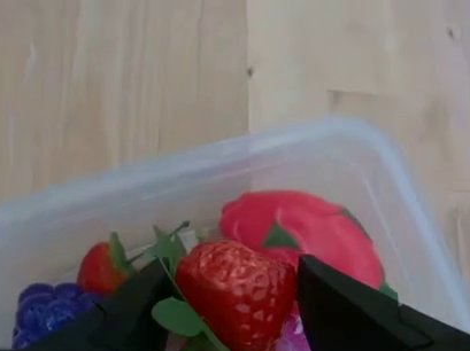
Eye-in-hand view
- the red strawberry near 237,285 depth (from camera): 8.6 centimeters.
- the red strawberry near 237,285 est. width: 2.9 centimeters.
